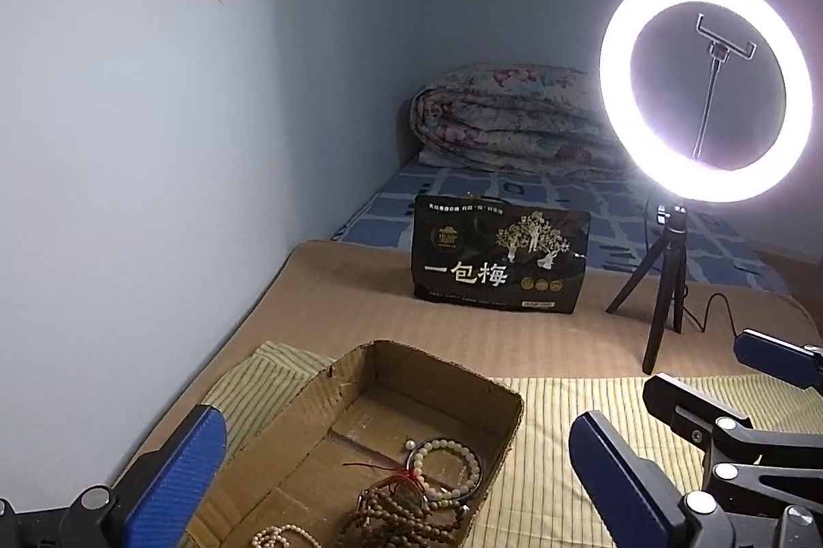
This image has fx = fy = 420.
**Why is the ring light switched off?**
It isn't off; it's glowing white.

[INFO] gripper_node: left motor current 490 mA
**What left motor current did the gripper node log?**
490 mA

**Figure out the length of the black snack bag near column 497, row 258.**
23.7 cm.

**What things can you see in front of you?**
I can see a cardboard box of beaded bracelets, a black bag, a lit ring light on a tripod, and a folded floral quilt on a bed.

**Which lies at the greater depth: the folded quilt near column 514, row 115 or the small tripod near column 677, row 247?**
The folded quilt.

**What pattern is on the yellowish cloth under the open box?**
Thin stripes

